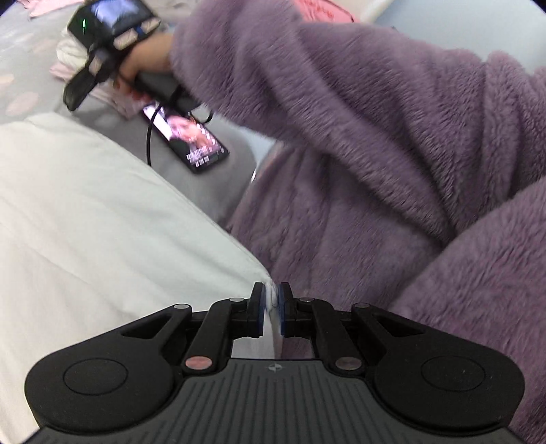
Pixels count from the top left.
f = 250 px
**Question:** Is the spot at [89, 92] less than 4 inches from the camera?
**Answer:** no

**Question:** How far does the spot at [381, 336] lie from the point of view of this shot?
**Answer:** roughly 7.1 centimeters

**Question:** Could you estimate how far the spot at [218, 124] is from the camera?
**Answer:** roughly 40.1 centimeters

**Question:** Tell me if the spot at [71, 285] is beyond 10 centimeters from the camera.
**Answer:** yes

